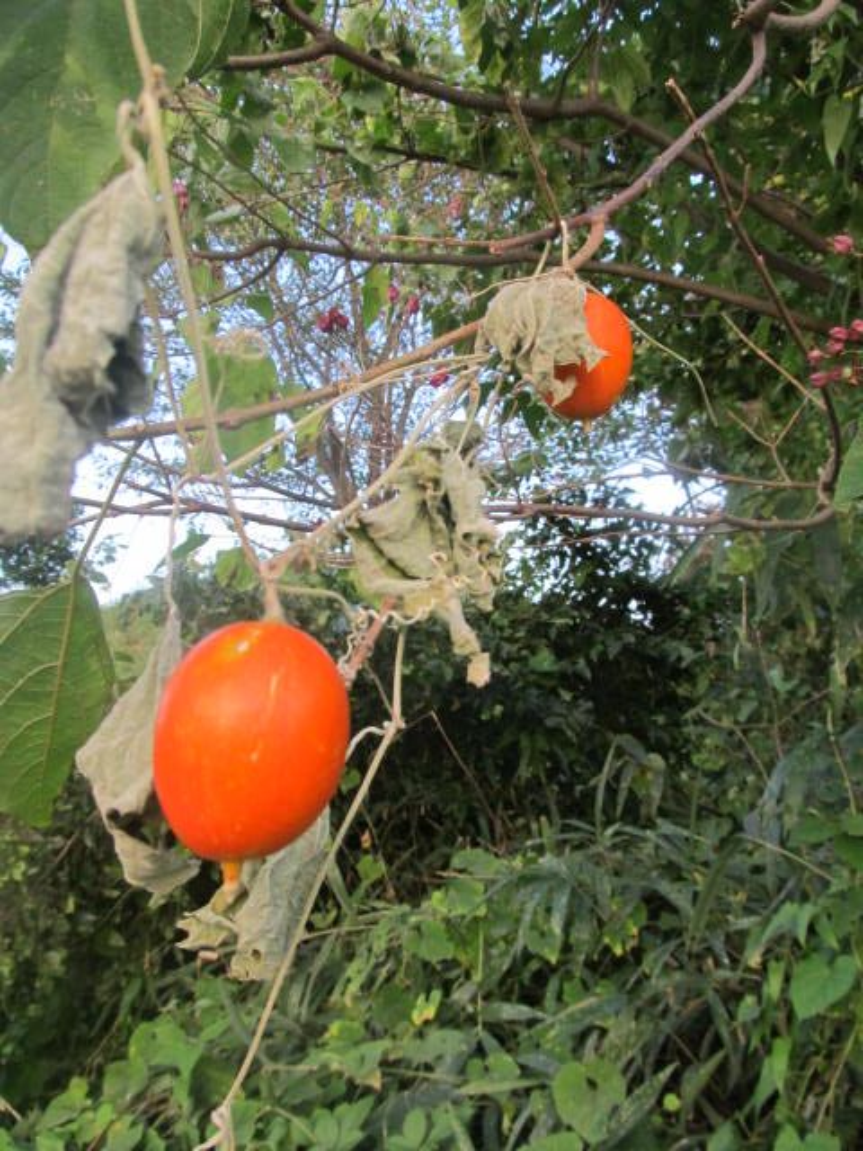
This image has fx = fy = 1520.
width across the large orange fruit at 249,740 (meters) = 0.053
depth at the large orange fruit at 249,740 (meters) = 0.418
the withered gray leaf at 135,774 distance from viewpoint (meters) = 0.448
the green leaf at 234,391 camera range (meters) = 0.673
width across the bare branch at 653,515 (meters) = 0.007
